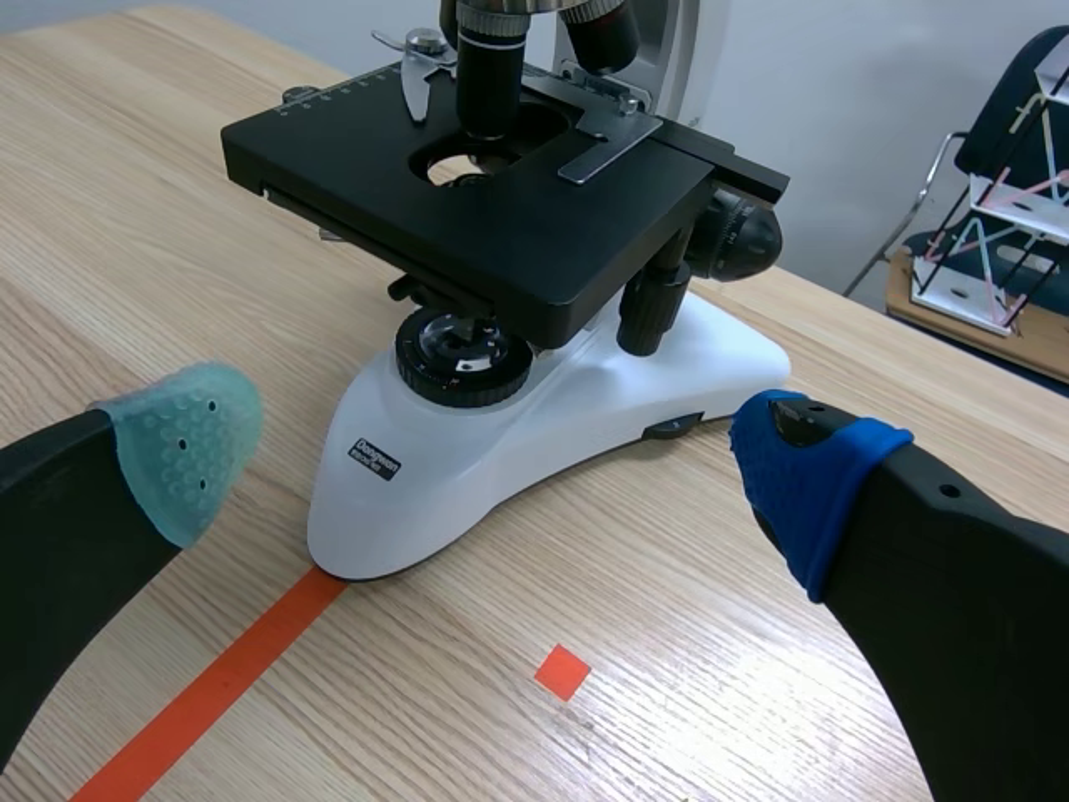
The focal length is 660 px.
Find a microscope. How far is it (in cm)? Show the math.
Pixel: (451, 416)
Edges: (410, 34), (587, 458)
Size in pixels = sqrt((587 - 410)^2 + (458 - 34)^2) = 459 px
Real size ≈ 21.9 cm
Distance from the camera = focal length * real size / size in pixels = 660 * 21.9 / 459 = 31.5 cm
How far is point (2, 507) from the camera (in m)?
0.071
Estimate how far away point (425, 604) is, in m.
0.310
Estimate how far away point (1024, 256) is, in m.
1.107
